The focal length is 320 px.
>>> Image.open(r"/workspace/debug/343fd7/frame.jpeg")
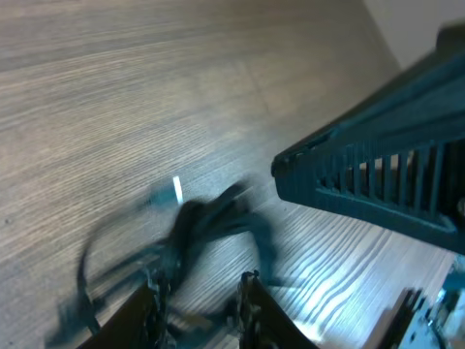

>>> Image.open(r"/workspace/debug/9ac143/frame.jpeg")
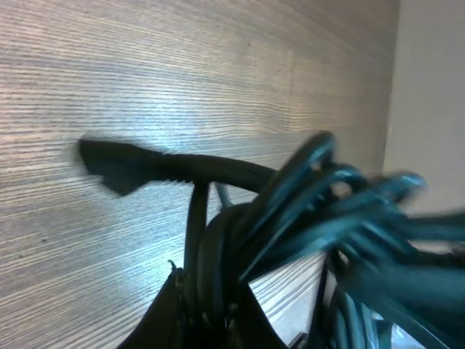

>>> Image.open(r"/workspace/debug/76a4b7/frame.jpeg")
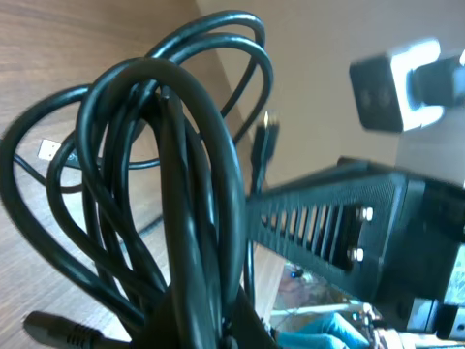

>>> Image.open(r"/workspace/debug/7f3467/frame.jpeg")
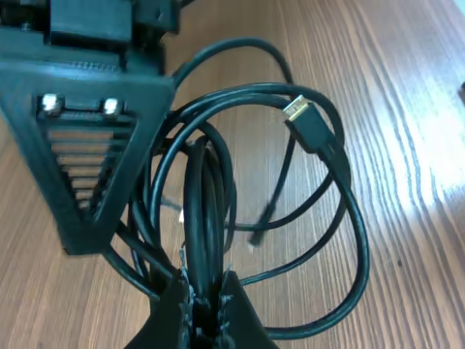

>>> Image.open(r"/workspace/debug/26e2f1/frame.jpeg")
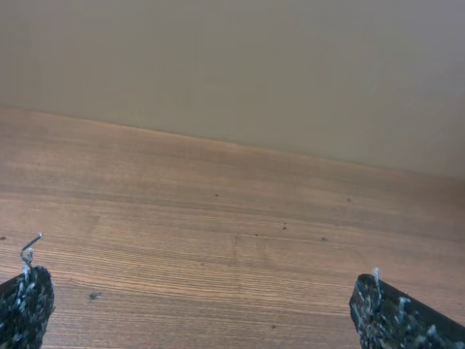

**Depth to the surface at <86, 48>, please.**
52.3 cm

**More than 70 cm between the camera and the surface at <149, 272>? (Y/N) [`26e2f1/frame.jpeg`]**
N

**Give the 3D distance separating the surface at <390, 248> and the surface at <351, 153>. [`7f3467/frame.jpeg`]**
13.1 cm

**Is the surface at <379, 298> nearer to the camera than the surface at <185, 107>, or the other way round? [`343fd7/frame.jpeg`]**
the surface at <185, 107>

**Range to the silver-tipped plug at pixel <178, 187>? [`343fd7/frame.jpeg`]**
33.9 cm

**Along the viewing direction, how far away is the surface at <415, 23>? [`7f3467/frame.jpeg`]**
54.3 cm

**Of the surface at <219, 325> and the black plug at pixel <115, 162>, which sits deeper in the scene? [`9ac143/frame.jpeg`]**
the black plug at pixel <115, 162>

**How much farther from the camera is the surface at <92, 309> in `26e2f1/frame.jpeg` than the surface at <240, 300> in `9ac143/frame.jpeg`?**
18.4 cm

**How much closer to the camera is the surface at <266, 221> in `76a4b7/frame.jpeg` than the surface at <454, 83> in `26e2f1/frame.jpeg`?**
46.9 cm

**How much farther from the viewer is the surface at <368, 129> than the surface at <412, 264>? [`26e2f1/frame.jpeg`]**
22.9 cm

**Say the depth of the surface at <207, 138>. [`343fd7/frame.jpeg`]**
38.1 cm

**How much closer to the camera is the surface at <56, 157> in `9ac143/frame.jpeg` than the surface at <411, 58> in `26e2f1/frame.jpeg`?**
40.2 cm

